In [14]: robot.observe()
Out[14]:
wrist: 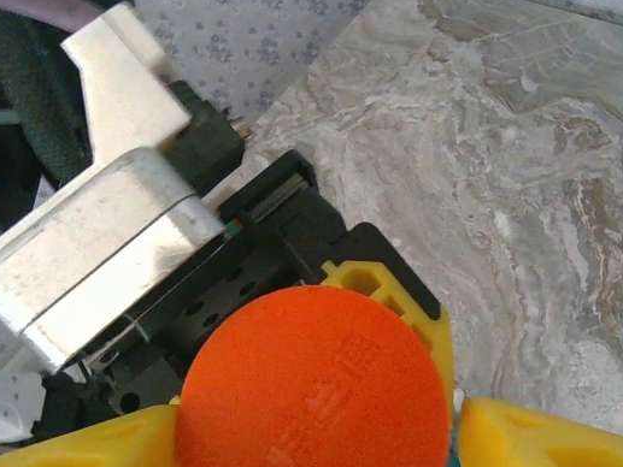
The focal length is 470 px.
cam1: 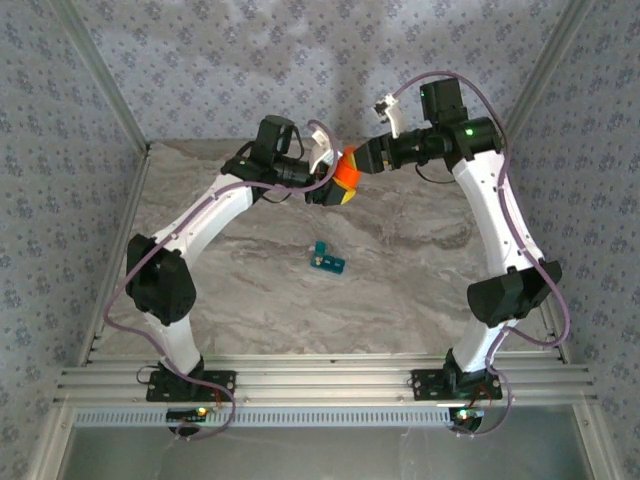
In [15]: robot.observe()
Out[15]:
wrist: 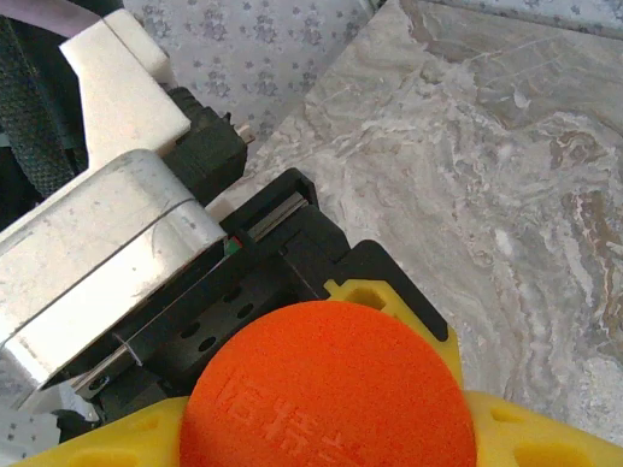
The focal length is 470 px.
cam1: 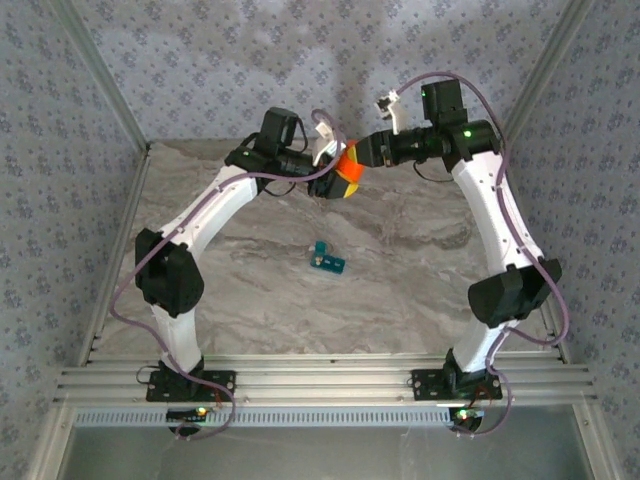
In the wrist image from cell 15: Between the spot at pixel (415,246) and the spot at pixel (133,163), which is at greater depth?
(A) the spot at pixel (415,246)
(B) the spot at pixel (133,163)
A
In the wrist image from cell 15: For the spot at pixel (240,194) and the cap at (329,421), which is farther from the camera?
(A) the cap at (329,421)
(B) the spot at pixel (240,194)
B
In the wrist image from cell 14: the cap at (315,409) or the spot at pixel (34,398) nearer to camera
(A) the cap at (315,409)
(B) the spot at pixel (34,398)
A
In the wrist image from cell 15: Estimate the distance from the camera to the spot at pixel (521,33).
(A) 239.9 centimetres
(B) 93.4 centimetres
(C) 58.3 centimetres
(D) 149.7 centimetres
C
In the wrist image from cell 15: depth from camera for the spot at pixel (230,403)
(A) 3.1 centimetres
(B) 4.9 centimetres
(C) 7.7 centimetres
C
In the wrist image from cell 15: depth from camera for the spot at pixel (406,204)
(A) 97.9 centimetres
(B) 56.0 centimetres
B
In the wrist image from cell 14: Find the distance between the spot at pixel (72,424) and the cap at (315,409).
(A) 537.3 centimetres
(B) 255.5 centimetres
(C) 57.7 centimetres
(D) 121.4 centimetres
C
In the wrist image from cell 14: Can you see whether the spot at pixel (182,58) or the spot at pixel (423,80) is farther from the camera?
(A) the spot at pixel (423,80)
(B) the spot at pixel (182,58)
B
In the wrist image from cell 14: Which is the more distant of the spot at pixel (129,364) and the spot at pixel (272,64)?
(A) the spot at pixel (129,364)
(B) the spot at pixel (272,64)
B
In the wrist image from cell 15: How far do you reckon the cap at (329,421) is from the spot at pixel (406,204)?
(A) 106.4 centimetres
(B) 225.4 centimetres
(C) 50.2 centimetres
C
